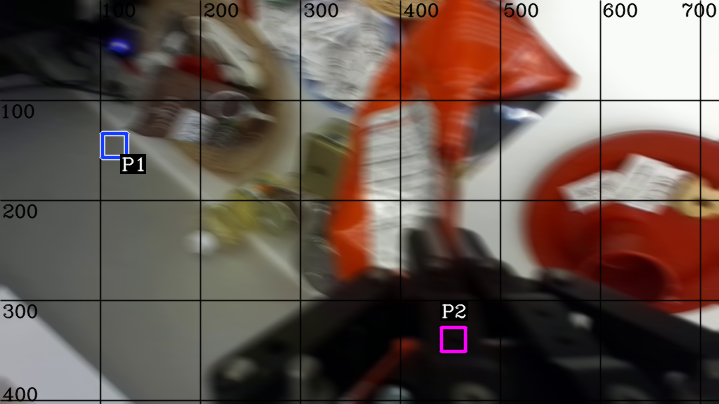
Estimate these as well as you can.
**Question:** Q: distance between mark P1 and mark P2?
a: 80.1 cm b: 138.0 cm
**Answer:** a

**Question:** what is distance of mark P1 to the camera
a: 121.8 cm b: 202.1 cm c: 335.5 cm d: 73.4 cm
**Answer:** d

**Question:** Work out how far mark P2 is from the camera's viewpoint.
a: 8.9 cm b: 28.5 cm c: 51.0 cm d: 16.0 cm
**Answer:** a

